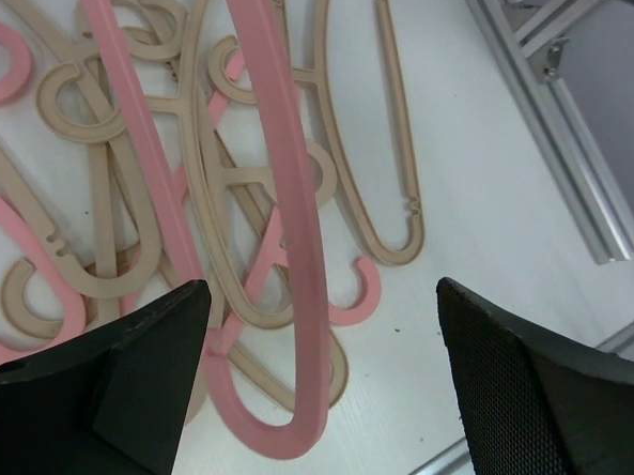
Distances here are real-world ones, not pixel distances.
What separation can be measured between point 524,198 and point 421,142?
0.158 meters

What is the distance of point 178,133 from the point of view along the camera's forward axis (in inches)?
15.70

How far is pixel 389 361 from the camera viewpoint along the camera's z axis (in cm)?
42.1

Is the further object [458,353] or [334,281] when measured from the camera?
[334,281]

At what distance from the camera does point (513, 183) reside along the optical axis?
534 mm

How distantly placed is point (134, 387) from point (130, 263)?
0.930 feet

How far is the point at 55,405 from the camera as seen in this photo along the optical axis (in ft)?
0.217

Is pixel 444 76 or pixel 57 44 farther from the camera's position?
pixel 444 76

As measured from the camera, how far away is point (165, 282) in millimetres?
368

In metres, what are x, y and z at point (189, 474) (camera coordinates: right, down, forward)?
(-0.104, 0.194, 0.340)

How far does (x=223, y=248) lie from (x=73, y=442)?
0.302 meters

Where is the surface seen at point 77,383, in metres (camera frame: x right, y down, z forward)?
(-0.042, 0.025, 0.072)

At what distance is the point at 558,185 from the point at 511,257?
0.141m

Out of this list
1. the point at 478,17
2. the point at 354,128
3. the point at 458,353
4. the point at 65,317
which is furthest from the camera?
the point at 478,17

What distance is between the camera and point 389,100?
0.500 metres

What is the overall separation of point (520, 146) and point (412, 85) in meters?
0.171

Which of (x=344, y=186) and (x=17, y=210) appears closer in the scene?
(x=17, y=210)

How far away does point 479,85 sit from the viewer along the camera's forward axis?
0.557 m

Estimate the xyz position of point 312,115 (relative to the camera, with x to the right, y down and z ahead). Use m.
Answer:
(-0.005, -0.134, 0.457)

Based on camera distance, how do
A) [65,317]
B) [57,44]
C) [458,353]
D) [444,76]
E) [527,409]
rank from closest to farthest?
[527,409] → [458,353] → [65,317] → [57,44] → [444,76]

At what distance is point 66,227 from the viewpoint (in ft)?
1.163

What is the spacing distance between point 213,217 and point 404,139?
243 millimetres

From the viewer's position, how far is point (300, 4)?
1.608 feet
